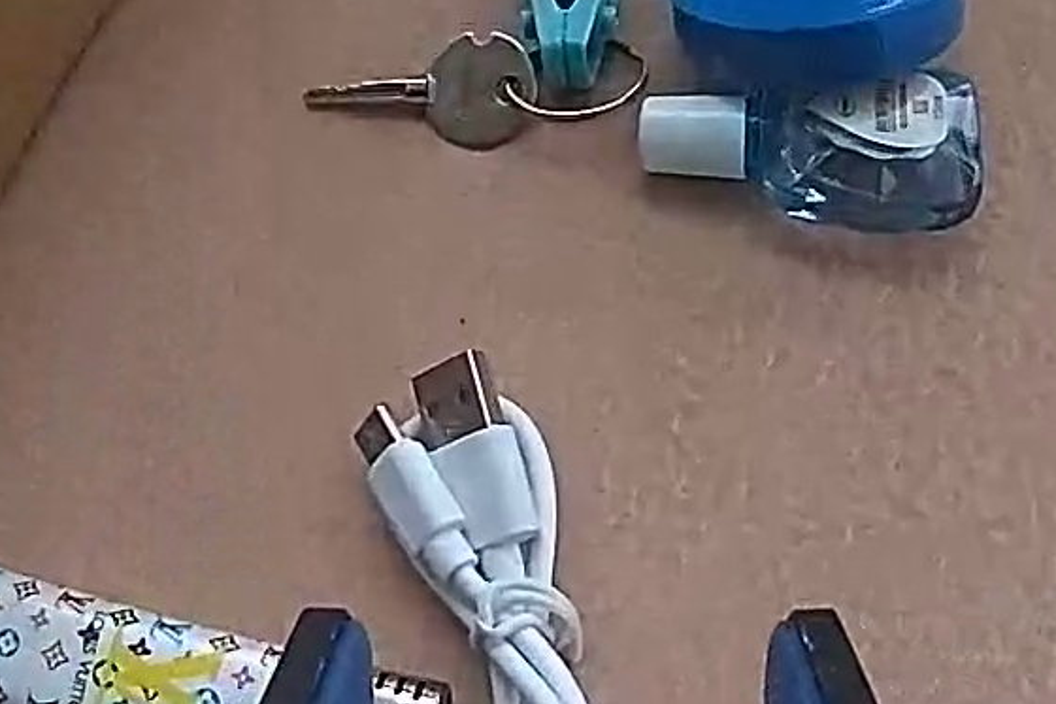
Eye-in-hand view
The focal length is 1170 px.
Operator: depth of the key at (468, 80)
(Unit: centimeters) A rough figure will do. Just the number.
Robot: 20
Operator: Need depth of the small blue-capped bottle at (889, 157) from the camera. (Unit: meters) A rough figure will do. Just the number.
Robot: 0.17
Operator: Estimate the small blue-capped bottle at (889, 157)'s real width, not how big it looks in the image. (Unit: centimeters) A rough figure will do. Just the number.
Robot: 2
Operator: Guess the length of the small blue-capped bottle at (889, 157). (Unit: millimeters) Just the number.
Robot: 48
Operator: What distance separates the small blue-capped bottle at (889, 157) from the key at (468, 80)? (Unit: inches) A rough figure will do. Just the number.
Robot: 3
